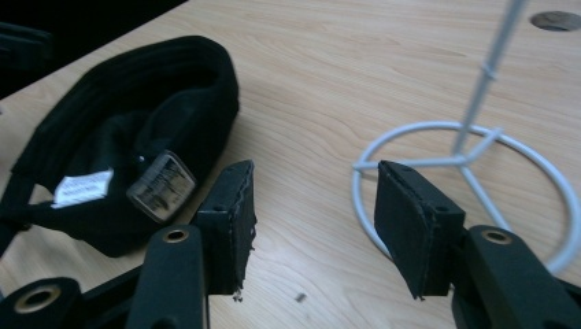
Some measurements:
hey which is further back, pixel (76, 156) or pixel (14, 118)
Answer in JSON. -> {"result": "pixel (14, 118)"}
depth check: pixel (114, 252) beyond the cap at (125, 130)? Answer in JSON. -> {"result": false}
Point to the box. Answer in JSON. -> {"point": null}
